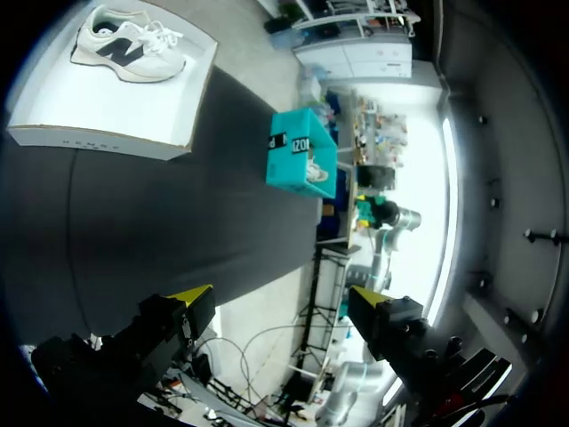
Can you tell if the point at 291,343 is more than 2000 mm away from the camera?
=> Yes.
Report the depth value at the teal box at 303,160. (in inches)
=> 23.2 in.
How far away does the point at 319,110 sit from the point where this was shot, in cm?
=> 234.3 cm.
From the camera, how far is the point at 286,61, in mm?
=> 2015 mm.
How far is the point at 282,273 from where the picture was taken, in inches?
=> 33.7 in.
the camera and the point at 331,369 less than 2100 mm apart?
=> No.
